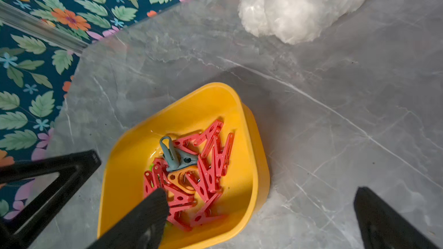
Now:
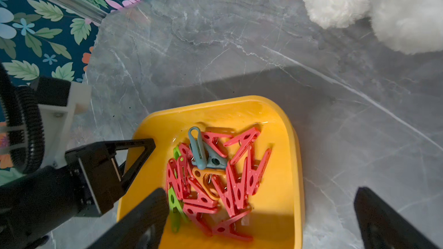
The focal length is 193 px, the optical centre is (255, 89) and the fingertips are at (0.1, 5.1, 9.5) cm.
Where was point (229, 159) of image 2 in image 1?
[199, 154]
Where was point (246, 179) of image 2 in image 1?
[215, 164]
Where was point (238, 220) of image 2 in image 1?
[212, 203]
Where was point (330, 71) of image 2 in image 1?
[267, 70]
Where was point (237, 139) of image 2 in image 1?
[204, 134]
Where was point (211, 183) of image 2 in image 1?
[186, 180]
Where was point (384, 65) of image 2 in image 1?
[304, 60]
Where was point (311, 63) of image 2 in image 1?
[253, 66]
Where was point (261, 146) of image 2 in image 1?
[225, 135]
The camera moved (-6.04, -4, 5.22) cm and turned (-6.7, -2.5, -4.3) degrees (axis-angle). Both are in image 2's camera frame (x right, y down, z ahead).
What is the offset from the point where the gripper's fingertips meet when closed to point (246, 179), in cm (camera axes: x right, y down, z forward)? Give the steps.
Match in image 1: (215, 164)
Lens distortion: small
With the camera's turn undone = (215, 164) rotated by (6.7, 2.5, 4.3) degrees = (221, 136)
Shift in y = 136 − 179 = -43 px
Pixels from centre = 136 − 89 = 47 px
Depth = (focal length × move down − pixels from centre × move ahead) ÷ shift = (193 × (-4) − 47 × 5.22) ÷ (-43) = (-772 − 245.34) ÷ (-43) = -1017.34 ÷ (-43) = 23.7 cm
Right of the camera ≈ -1.1 cm
Down from the camera ≈ 10.4 cm
From the fingertips = (right, down, depth) − fingertips = (-1.1, 10.4, 23.7) − (0.1, 5.1, 9.5) = (-1.2, 5.3, 14.2) cm
Between the fingers? no
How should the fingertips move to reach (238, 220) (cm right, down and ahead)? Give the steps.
Match in image 1: (212, 203)
Lens distortion: small
With the camera's turn undone = (212, 203) rotated by (6.7, 2.5, 4.3) degrees = (216, 171)
Shift in y = 171 − 220 = -49 px
Pixels from centre = 171 − 89 = 82 px
Depth = (focal length × move down − pixels from centre × move ahead) ÷ shift = (193 × (-4) − 82 × 5.22) ÷ (-49) = (-772 − 428.04) ÷ (-49) = -1200.04 ÷ (-49) = 24.5 cm
Right of the camera ≈ -2.1 cm
Down from the camera ≈ 15.7 cm
From the fingertips = (right, down, depth) − fingertips = (-2.1, 15.7, 24.5) − (0.1, 5.1, 9.5) = (-2.2, 10.6, 15.0) cm
Between the fingers? no
